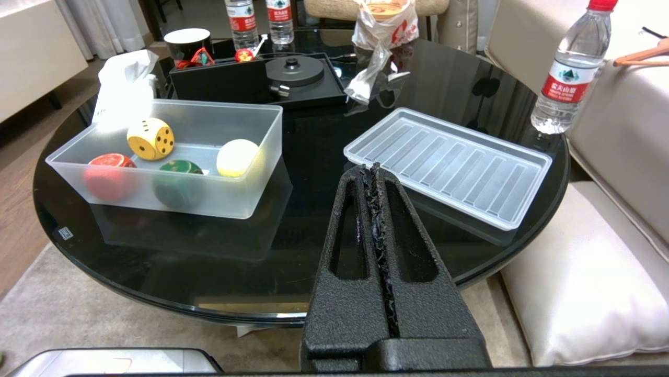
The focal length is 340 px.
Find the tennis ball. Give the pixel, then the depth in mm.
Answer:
(238, 157), 440 mm

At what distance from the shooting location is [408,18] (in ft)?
2.825

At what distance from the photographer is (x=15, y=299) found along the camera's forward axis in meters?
0.822

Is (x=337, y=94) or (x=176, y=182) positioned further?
(x=337, y=94)

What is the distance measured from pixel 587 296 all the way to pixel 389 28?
0.739 meters

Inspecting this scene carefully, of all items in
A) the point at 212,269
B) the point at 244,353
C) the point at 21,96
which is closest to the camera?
the point at 212,269

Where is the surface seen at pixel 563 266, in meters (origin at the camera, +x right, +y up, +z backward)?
(0.489, -0.167, -0.720)

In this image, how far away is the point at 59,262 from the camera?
2.949 feet

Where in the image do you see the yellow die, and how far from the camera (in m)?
[150,138], 0.496 m

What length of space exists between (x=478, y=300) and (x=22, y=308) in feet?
3.583

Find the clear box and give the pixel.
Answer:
(209, 201)

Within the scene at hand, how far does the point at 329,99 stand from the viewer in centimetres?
65.1

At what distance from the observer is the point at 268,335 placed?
2.452 ft

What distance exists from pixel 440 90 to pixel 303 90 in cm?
28.6

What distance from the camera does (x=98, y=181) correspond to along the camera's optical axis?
0.417 metres

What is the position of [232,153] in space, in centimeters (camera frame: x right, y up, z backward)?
(-13.6, 4.8, -44.4)

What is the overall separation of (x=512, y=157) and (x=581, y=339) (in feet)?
1.318

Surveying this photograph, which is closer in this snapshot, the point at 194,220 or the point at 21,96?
the point at 194,220

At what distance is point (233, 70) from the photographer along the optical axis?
59.1 centimetres

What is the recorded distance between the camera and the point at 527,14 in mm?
1193

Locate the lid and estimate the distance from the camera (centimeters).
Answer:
(449, 165), 51.1 centimeters
